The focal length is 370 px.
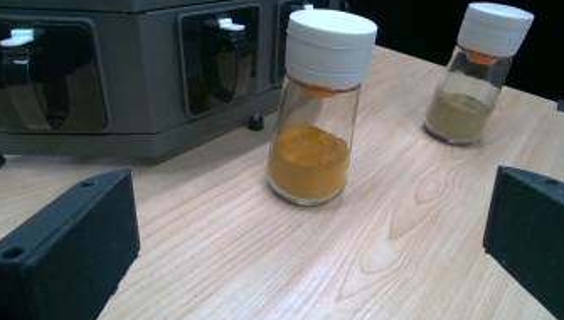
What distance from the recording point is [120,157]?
0.338m

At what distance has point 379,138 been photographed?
0.416m

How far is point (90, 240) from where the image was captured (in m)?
0.072

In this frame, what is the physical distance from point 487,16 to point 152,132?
324 mm

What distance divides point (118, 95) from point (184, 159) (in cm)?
9.1

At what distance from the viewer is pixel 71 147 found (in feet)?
0.977

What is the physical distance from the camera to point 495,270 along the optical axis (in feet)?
0.876

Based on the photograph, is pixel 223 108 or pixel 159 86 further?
pixel 223 108

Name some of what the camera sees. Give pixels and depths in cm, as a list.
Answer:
- tan jar (480, 74): 37.4 cm
- orange jar (322, 108): 25.9 cm
- rack (123, 49): 25.8 cm

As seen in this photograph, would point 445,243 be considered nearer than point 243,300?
No

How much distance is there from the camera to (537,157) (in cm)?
41.5

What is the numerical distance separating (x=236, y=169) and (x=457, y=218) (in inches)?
7.74

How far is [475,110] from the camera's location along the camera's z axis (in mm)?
390

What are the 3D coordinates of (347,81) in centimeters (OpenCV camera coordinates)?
(4.3, -5.2, 24.5)

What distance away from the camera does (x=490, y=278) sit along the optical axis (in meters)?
0.260

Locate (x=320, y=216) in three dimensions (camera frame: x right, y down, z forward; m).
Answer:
(0.031, 0.046, 0.298)

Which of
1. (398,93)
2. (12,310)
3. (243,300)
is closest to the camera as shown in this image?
(12,310)

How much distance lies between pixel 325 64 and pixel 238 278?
15.0 centimetres
